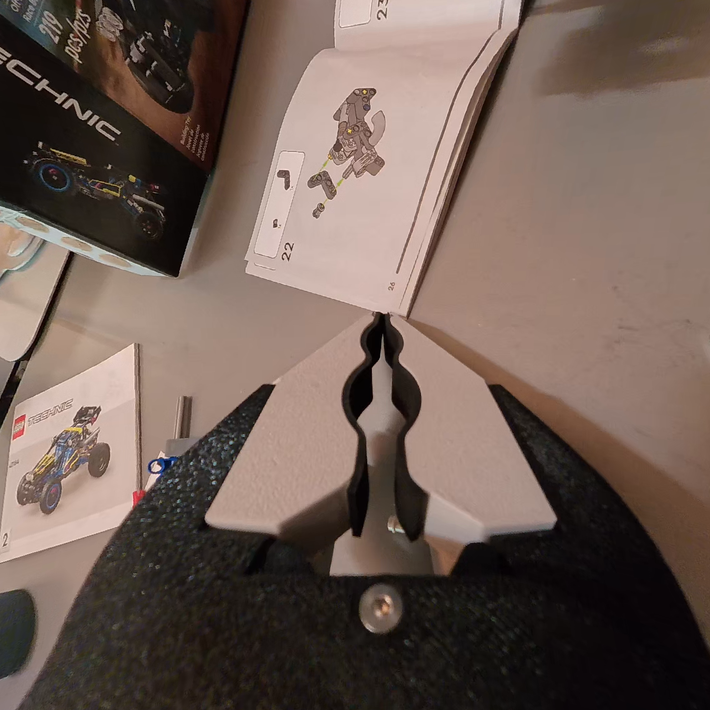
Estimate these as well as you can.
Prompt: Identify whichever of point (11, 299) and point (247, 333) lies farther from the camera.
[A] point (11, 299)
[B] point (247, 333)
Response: [A] point (11, 299)

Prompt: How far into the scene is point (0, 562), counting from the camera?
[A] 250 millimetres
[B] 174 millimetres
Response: [A] 250 millimetres

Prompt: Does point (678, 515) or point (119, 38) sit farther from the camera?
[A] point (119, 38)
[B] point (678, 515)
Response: [A] point (119, 38)

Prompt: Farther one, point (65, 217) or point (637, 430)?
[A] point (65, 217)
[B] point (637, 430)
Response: [A] point (65, 217)

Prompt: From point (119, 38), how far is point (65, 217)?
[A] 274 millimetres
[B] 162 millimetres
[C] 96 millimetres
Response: [C] 96 millimetres

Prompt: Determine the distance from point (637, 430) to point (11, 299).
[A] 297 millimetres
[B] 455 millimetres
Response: [B] 455 millimetres

